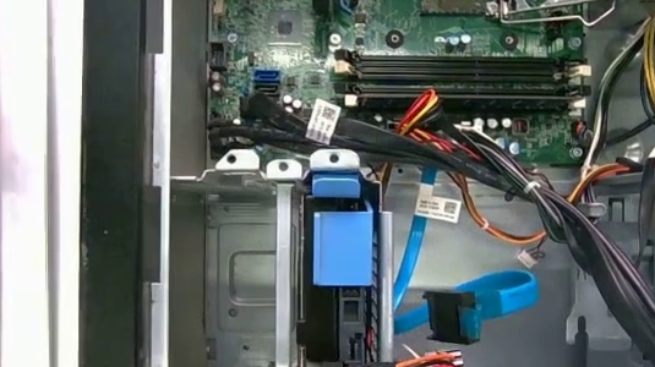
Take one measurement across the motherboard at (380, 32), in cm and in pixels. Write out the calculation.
Real span ≈ 24.1 cm
Opposite edges: (211, 32), (583, 32)
Span in pixels = 583 - 211 = 372 px
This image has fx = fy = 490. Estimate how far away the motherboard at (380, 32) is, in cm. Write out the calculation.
Distance = focal length * real span / span in pixels = 490 * 24.1 / 372 = 31.7 cm
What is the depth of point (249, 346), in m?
0.32
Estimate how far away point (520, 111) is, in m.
0.31
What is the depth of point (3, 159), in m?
0.33
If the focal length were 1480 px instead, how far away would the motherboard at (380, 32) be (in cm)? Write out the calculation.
Distance = focal length * real span / span in pixels = 1480 * 24.1 / 372 = 95.9 cm
